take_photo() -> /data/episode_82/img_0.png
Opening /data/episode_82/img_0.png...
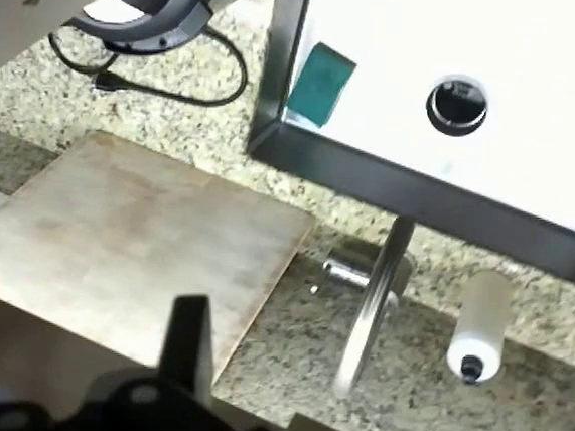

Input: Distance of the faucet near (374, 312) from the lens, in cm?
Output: About 73.6 cm
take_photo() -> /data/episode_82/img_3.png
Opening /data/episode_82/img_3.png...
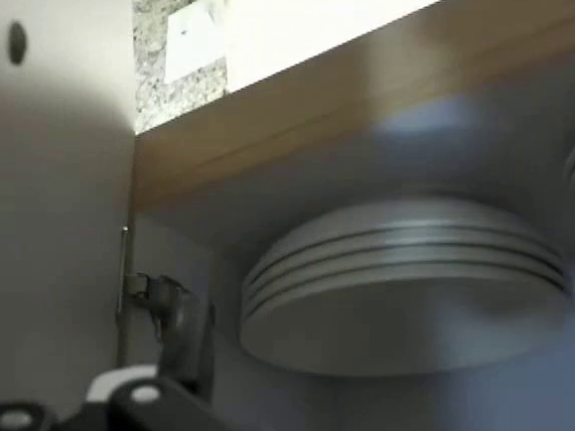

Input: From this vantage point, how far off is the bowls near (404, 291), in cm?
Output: About 46.2 cm
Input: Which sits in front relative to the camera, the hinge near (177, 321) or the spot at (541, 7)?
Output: The hinge near (177, 321)
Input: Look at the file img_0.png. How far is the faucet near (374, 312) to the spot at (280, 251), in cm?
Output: About 31.7 cm
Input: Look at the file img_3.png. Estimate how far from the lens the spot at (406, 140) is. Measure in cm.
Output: About 42.4 cm
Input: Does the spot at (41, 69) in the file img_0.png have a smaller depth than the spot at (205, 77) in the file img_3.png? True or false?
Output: False
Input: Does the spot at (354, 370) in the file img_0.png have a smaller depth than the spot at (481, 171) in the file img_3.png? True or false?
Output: False
